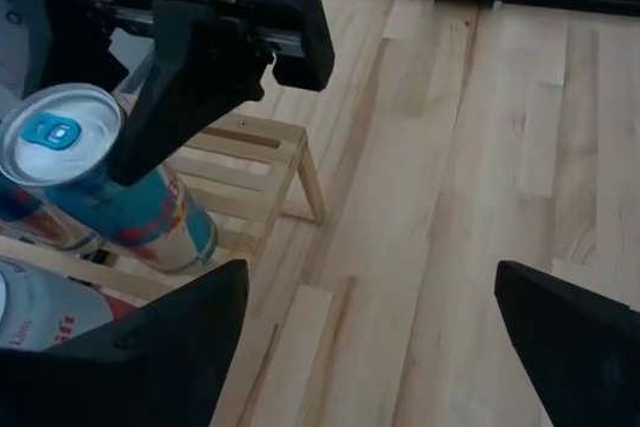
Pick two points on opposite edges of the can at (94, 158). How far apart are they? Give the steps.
Physical size ≈ 13.5 cm
Edge pixels: (16, 109), (216, 234)
Size in the image = sqrt((216 - 16)^2 + (234 - 109)^2) = 236 px
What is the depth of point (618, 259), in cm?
44.1
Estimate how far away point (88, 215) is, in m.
0.180
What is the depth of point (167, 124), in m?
0.170
